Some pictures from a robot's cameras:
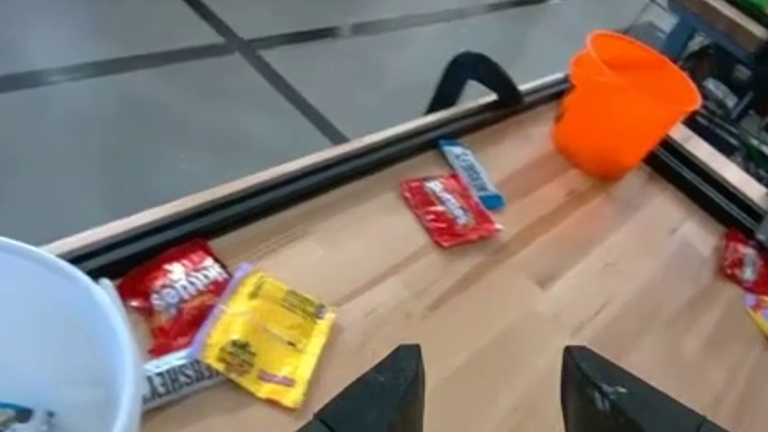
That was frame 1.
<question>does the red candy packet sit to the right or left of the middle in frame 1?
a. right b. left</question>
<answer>b. left</answer>
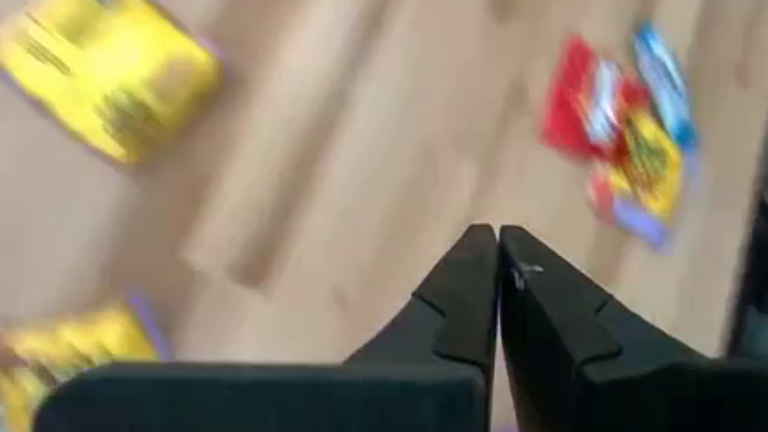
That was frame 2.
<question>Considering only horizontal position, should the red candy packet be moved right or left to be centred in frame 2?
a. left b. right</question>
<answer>a. left</answer>
